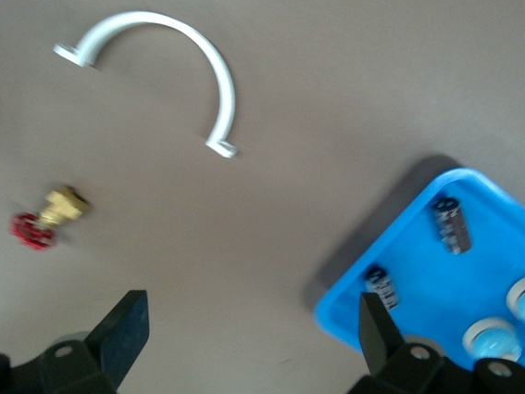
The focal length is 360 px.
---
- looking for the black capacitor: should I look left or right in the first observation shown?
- Right.
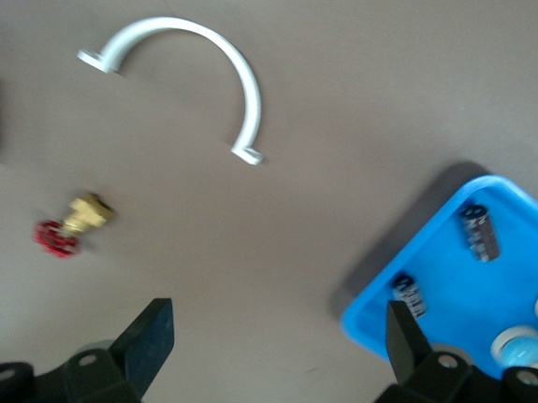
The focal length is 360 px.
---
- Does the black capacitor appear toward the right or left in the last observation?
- Right.
